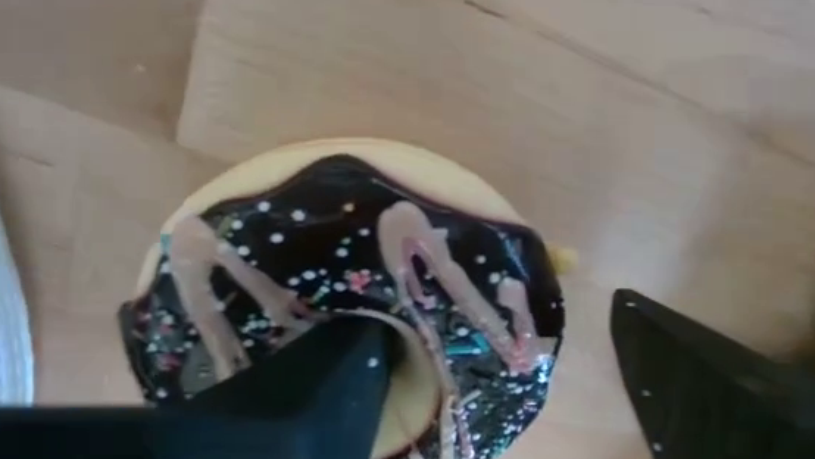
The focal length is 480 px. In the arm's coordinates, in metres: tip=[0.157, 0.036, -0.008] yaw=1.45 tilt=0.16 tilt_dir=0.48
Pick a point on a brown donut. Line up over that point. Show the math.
Brown donut: at (342, 306)
Going straight down, the gripper lands at: (514, 305)
Offset right in the picture ≈ -0.033 m
Offset up in the picture ≈ 0.018 m
Picture right, in the arm's axes = (cos(yaw), sin(yaw)) = (cos(1.45), sin(1.45)) = (0.121, 0.993)
Picture up, in the arm's axes = (-sin(yaw), cos(yaw)) = (-0.993, 0.121)
Move = offset right · picture right + offset up · picture up = -0.033 · (0.121, 0.993) + 0.018 · (-0.993, 0.121) = (-0.022, -0.031) m
Target = tip + move = (0.157, 0.036) + (-0.022, -0.031) = (0.135, 0.005) m
Length of the move = √((-0.022)² + (-0.031)²) = 0.038 m
Lined up before the move (within 0.02 m)? 0.038 ≥ 0.02, so no
